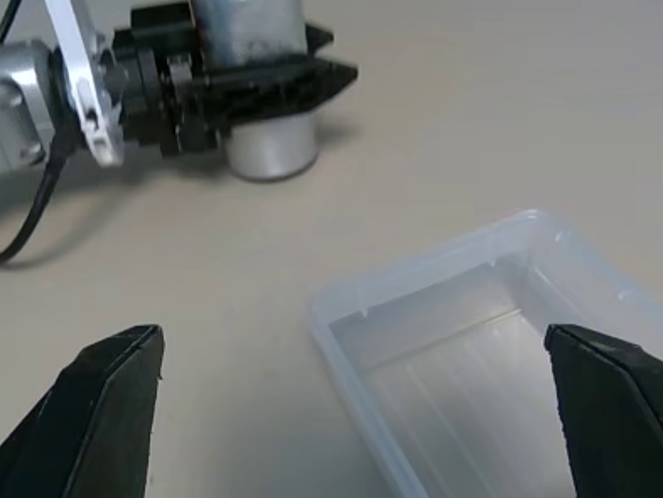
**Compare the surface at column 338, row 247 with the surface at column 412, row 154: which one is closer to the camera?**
the surface at column 338, row 247

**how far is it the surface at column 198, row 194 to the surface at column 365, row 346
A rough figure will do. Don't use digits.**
sixteen centimetres

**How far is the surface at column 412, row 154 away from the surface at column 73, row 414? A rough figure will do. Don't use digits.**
thirty-three centimetres

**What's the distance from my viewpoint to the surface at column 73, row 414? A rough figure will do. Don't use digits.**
nine centimetres

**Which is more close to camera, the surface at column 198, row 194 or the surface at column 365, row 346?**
the surface at column 365, row 346

